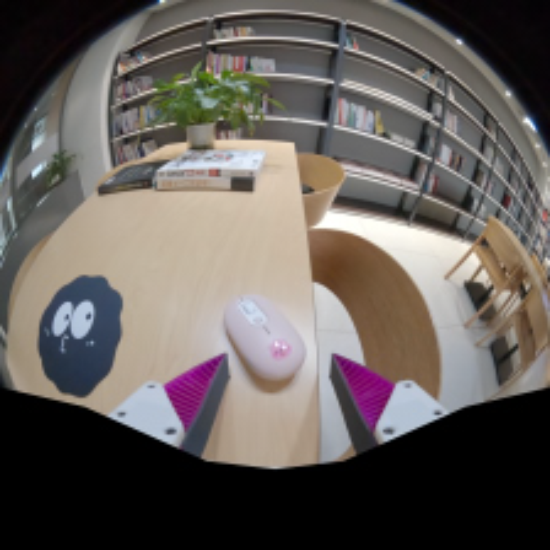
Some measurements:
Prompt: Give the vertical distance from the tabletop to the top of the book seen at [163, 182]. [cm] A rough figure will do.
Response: 3

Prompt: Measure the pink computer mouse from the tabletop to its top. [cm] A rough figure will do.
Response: 4

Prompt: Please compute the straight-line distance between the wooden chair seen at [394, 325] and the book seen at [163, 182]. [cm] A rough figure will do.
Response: 60

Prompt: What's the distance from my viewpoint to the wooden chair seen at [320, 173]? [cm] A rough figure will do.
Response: 87

